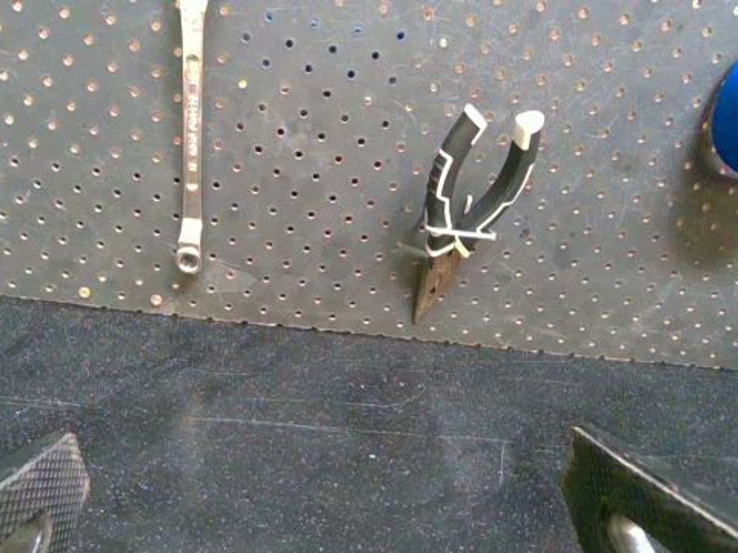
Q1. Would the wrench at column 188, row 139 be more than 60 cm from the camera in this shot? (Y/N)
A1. N

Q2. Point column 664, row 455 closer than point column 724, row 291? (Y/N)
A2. Y

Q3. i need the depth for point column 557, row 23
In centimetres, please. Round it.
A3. Roughly 30 cm

